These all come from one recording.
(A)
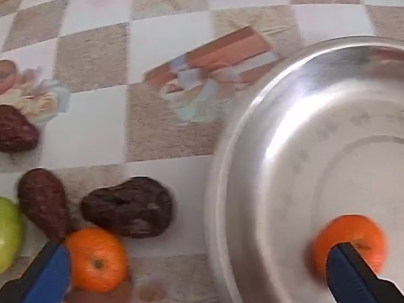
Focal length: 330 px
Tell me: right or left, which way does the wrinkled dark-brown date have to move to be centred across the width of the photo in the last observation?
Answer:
right
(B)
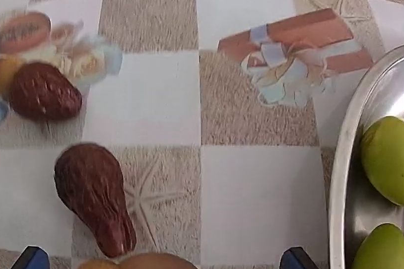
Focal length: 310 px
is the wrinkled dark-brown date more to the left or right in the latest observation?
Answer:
left
